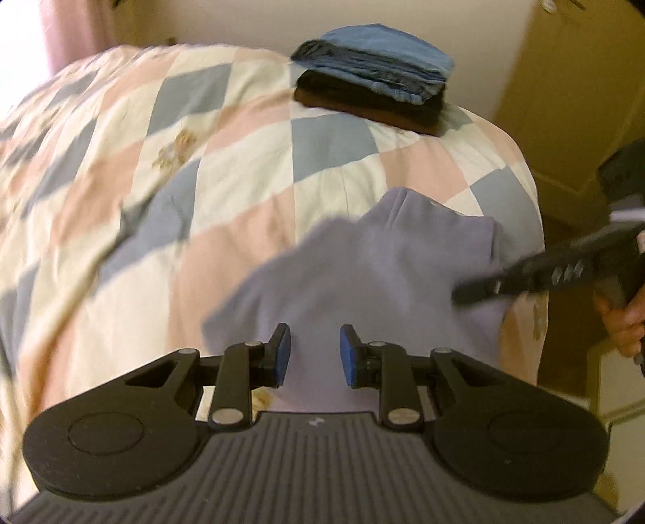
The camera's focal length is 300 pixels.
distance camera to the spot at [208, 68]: 46 centimeters
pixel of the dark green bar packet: not in the image
